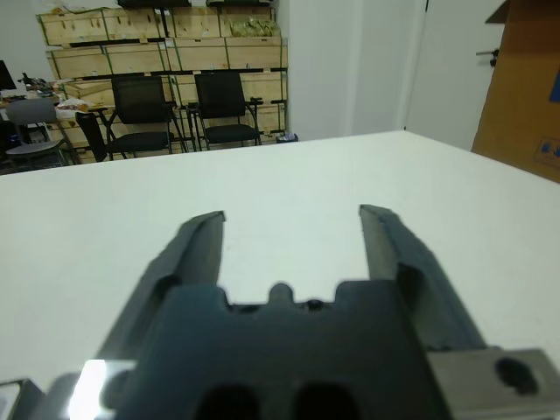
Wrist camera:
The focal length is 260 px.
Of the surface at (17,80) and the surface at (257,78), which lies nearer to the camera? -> The surface at (257,78)
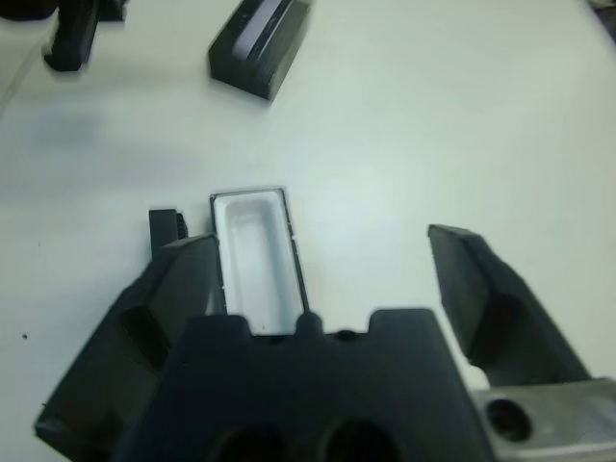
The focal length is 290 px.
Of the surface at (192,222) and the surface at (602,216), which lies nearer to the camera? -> The surface at (192,222)
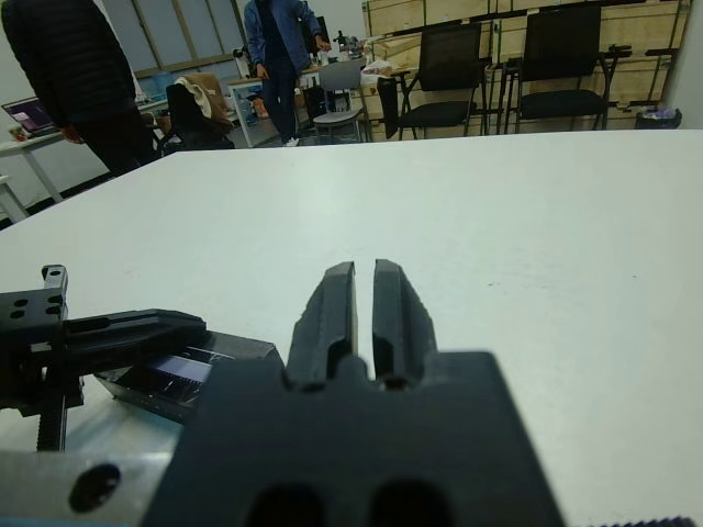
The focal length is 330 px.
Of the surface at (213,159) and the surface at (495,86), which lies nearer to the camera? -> The surface at (213,159)
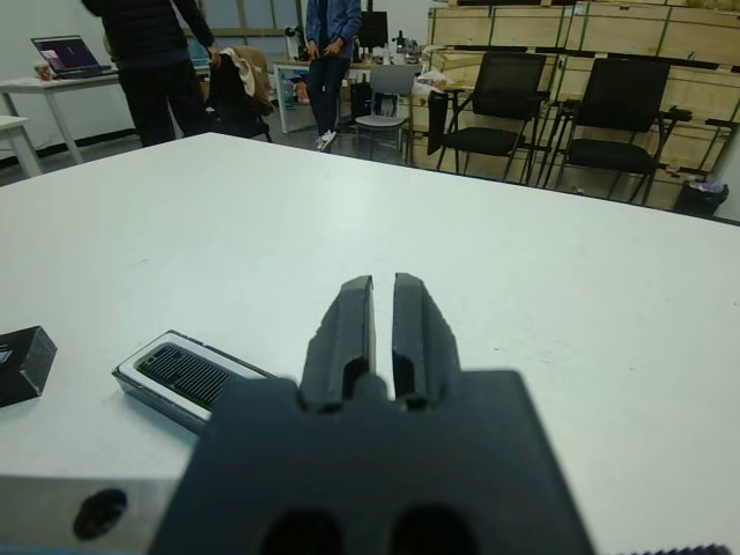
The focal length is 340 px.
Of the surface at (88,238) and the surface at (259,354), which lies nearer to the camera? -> The surface at (259,354)
